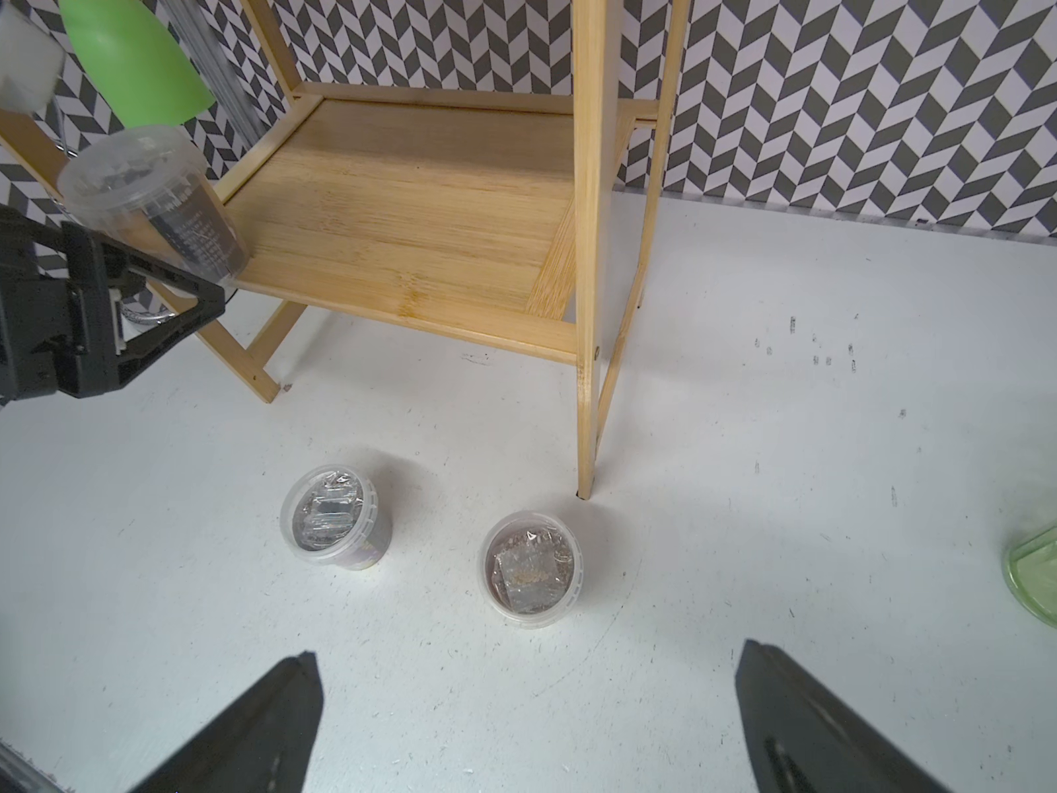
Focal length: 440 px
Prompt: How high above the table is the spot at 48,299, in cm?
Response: Its height is 23.9 centimeters.

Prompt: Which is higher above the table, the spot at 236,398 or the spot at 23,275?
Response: It's the spot at 23,275.

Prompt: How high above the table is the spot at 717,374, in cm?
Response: It's 0.0 centimeters up.

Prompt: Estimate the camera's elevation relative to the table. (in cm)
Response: The camera is at 35.3 centimeters.

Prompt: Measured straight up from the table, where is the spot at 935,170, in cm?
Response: Its height is 4.7 centimeters.

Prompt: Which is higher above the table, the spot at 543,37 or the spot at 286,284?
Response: The spot at 286,284 is higher.

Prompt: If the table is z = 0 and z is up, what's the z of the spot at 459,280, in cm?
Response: Its height is 17.4 centimeters.

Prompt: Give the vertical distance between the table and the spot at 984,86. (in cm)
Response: Its height is 12.1 centimeters.

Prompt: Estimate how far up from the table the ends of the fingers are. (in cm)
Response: I'd estimate 24.6 centimeters.

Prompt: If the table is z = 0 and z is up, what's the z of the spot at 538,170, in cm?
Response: It's 17.4 centimeters up.

